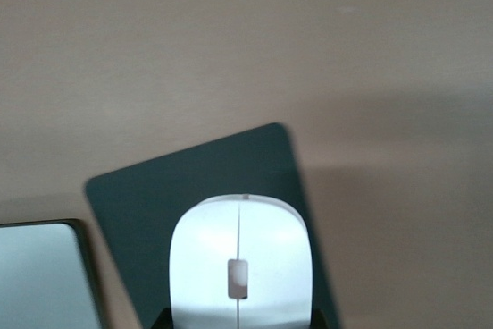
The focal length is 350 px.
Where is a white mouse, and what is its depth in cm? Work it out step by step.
Location: (241, 262)
Opposite edges: (171, 305), (311, 305)
Size in pixels = 311 - 171 = 140 px
Actual size ≈ 5.5 cm
Distance from the camera = focal length × actual size / size in pixels = 350 × 5.5 / 140 = 13.8 cm
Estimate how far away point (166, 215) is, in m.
0.263
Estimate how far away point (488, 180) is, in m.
0.238
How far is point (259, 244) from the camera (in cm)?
12.8
